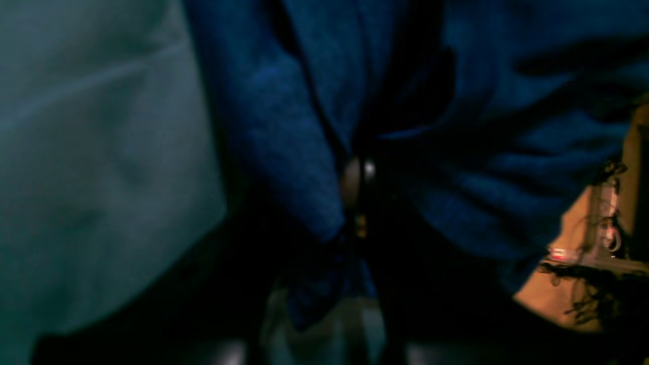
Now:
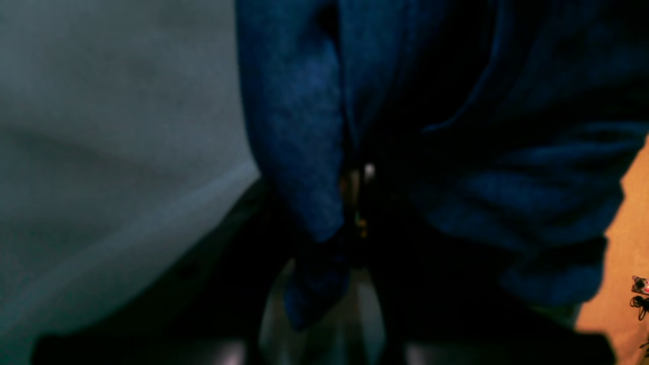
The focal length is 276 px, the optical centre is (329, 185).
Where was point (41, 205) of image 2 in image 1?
out of view
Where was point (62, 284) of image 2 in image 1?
out of view
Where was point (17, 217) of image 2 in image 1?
out of view
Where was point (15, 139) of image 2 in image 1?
out of view
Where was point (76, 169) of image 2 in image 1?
out of view
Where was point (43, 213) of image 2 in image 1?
out of view
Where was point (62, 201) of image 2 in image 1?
out of view
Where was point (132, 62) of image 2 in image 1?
out of view
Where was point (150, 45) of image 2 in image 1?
out of view
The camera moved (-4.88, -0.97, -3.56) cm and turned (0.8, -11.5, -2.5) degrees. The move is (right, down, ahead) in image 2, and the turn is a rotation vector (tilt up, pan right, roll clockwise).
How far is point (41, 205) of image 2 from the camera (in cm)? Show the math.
Match in image 1: out of view, so can't triangulate
Depth by eye ~ 12.0 cm
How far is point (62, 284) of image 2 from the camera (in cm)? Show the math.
Match in image 1: out of view, so can't triangulate
Depth by eye ~ 12.1 cm
